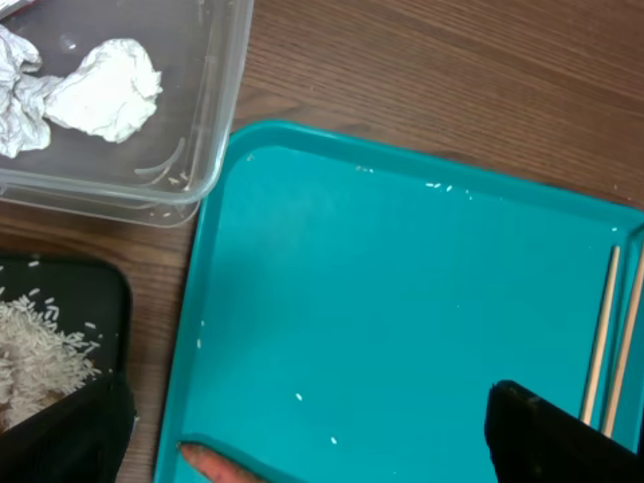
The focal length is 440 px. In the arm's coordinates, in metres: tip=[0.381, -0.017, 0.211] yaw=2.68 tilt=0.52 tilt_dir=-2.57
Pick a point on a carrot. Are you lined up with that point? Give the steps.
Carrot: at (207, 462)
Going straight down, the gripper lands at: (223, 287)
Error right in the picture ≈ -0.011 m
Error up in the picture ≈ -0.116 m
Picture right, in the arm's axes = (cos(yaw), sin(yaw)) = (cos(2.68), sin(2.68)) = (-0.895, 0.445)
Picture up, in the arm's axes = (-sin(yaw), cos(yaw)) = (-0.445, -0.895)
Move = error right × picture right + error up × picture up = -0.011 × (-0.895, 0.445) + (-0.116) × (-0.445, -0.895) = (0.061, 0.099) m
New position = tip + move = (0.381, -0.017) + (0.061, 0.099) = (0.442, 0.082) m
Distance to move = √(0.061² + 0.099²) = 0.116 m
Lined up (within 0.02 m)? 0.116 ≥ 0.02, so no
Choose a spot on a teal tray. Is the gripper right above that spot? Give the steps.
Teal tray: at (400, 269)
Going straight down, the gripper lands at: (223, 287)
Error right in the picture ≈ 0.134 m
Error up in the picture ≈ 0.012 m
Picture right, in the arm's axes = (cos(yaw), sin(yaw)) = (cos(2.68), sin(2.68)) = (-0.895, 0.445)
Picture up, in the arm's axes = (-sin(yaw), cos(yaw)) = (-0.445, -0.895)
Move = error right × picture right + error up × picture up = 0.134 × (-0.895, 0.445) + 0.012 × (-0.445, -0.895) = (-0.125, 0.049) m
New position = tip + move = (0.381, -0.017) + (-0.125, 0.049) = (0.256, 0.032) m
Distance to move = √((-0.125)² + 0.049²) = 0.134 m
Lined up (within 0.02 m)? 0.134 ≥ 0.02, so no
